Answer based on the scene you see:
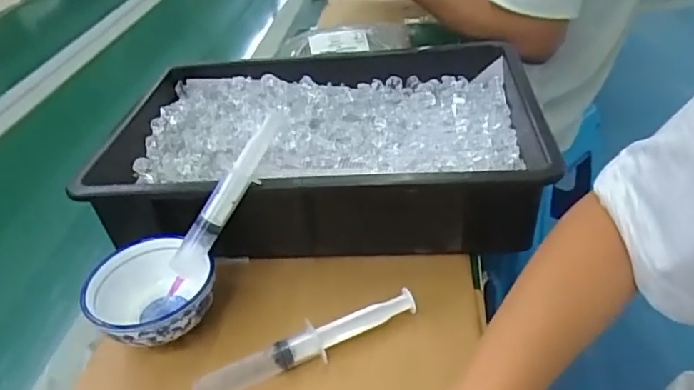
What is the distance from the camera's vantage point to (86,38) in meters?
1.164

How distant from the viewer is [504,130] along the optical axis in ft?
1.829

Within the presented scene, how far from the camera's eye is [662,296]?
321 mm

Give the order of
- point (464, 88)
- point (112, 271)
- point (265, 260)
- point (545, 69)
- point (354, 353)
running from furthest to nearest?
point (545, 69)
point (464, 88)
point (265, 260)
point (112, 271)
point (354, 353)

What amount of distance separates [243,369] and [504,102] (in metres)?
0.379

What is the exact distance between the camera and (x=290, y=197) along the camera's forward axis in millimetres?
466

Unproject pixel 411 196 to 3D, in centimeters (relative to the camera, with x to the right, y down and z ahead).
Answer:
(5.2, 0.1, 45.5)

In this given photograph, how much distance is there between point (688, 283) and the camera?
1.008ft

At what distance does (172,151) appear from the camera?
61.4cm

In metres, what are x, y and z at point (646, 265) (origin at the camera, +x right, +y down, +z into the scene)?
(0.168, 0.039, 0.316)

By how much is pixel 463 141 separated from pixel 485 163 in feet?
0.175

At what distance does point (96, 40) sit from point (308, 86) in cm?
72.8

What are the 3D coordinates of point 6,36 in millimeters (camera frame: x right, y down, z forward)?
(-942, -440, 1561)

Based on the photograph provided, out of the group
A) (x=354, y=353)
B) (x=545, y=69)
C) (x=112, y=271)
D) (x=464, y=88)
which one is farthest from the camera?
(x=545, y=69)

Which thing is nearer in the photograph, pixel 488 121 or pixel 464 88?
pixel 488 121

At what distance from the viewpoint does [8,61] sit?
158.6 cm

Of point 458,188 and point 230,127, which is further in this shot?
point 230,127

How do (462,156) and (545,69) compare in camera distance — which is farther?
(545,69)

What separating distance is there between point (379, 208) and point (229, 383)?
7.02 inches

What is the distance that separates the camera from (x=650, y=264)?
31.4cm

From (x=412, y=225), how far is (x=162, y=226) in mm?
220

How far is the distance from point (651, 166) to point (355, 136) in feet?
1.183

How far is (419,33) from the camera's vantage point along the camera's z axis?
913 millimetres
